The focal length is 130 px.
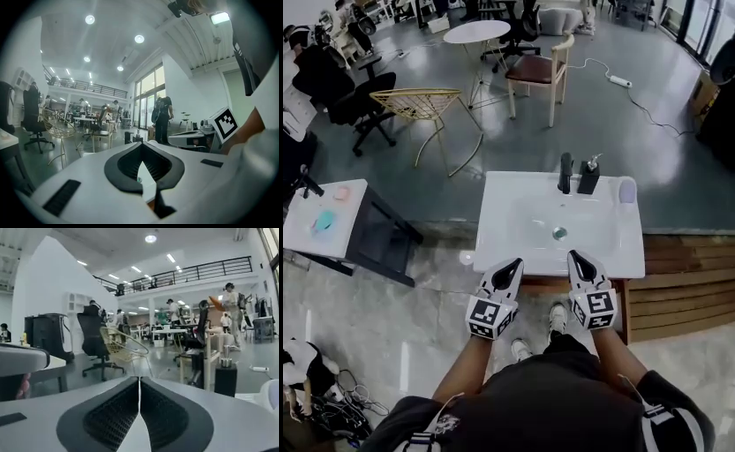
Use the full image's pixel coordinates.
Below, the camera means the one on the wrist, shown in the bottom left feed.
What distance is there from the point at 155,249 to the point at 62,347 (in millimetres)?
6157

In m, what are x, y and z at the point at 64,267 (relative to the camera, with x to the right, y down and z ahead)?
(-2.388, -2.168, 3.265)

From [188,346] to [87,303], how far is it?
3523 mm

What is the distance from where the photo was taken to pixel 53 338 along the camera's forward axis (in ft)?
7.36

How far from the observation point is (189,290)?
509.3cm

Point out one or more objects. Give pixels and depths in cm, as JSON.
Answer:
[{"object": "dispenser", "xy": [225, 377], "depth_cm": 32.5}]

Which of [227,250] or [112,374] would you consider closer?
[112,374]

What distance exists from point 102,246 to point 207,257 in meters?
5.60

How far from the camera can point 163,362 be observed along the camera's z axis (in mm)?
2517

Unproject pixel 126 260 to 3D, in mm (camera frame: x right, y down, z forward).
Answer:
(-789, -4548, 6404)

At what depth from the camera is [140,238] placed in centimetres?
504.4

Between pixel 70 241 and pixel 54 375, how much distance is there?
24.605 ft

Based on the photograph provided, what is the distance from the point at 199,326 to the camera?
78.29 inches

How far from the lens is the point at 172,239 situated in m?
4.81

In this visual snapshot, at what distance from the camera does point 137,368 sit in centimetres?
226.2

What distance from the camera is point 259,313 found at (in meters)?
3.51

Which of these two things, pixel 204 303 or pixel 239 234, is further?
pixel 239 234

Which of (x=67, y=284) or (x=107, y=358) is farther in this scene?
(x=67, y=284)
